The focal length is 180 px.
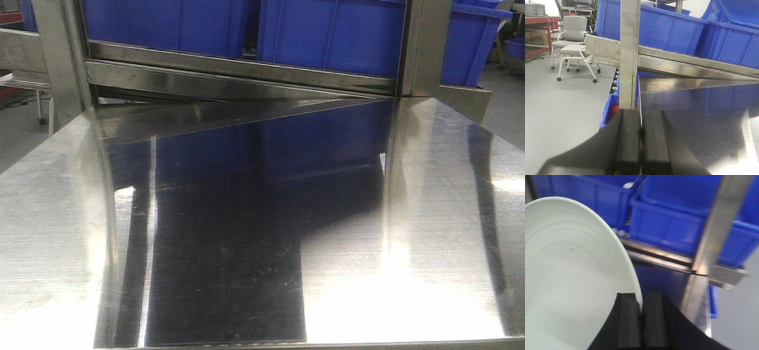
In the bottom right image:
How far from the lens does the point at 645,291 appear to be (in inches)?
22.20

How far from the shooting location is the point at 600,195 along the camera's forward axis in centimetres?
68.5

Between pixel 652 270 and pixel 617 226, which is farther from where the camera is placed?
pixel 617 226

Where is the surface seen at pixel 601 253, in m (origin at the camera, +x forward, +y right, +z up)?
(0.149, -0.033, 0.002)

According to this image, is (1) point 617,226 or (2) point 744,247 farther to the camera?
(1) point 617,226

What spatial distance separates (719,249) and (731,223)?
0.288 ft

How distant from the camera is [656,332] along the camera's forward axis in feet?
0.270

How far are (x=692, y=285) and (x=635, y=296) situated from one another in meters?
0.518

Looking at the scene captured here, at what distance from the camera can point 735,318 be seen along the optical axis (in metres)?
1.324

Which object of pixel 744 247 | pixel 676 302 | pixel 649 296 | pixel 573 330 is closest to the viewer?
pixel 649 296

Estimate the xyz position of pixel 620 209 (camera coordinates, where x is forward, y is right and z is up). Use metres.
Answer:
(0.703, -0.083, 0.183)

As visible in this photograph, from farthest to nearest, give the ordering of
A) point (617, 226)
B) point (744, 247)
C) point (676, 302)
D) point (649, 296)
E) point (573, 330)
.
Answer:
point (617, 226) > point (744, 247) > point (676, 302) > point (573, 330) > point (649, 296)

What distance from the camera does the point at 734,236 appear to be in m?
0.582

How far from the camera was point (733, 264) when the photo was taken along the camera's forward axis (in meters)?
0.648

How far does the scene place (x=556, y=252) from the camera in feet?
0.555

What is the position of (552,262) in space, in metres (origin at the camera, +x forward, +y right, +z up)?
(0.172, -0.084, -0.005)

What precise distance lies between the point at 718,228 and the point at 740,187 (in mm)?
115

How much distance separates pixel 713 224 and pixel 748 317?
115.1cm

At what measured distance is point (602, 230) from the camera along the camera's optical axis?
0.452 ft

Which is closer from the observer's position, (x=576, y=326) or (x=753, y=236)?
(x=576, y=326)

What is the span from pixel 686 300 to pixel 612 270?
44.9cm

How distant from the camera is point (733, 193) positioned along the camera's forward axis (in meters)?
0.435

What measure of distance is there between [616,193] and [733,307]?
125.5 centimetres
